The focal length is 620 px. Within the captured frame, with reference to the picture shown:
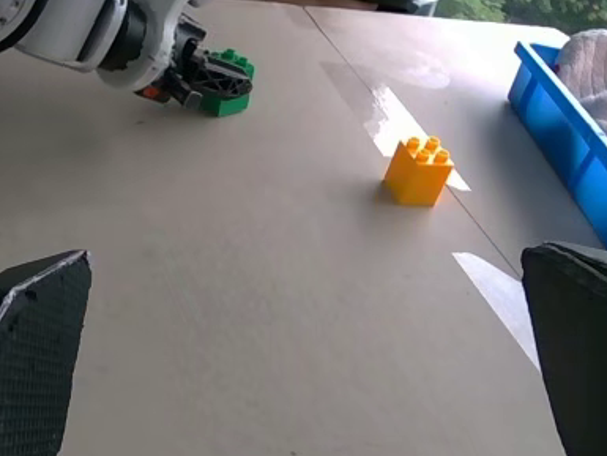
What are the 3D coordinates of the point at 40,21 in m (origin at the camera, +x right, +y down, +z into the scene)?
(-0.143, -0.112, 0.321)

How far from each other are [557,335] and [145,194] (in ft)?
1.06

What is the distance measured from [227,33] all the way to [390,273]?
0.33 metres

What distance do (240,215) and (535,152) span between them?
296mm

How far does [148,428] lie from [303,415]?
0.07 m

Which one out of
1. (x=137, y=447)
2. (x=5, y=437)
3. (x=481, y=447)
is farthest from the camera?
(x=481, y=447)

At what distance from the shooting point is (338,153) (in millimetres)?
475

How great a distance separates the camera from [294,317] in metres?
0.34

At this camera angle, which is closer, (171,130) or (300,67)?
(171,130)

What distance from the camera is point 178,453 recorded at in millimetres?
263

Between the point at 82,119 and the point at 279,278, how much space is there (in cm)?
18.7

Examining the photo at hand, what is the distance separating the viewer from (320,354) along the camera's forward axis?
0.32 m

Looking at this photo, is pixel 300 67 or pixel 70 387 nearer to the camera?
pixel 70 387

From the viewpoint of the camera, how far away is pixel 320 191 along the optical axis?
0.43 meters

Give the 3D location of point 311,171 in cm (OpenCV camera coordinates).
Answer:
(0.5, -4.1, 45.0)

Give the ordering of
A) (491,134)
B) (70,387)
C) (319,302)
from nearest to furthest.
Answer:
(70,387) < (319,302) < (491,134)

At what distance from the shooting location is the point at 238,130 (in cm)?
46.6

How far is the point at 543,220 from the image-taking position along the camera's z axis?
473 mm

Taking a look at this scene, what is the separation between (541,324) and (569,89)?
20.88 inches

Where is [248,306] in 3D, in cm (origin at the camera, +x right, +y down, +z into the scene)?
(-3.0, 4.2, 33.5)

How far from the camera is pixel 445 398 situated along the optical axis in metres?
0.32

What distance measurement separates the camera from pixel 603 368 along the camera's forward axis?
0.259 feet

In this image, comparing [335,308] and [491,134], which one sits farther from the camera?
[491,134]
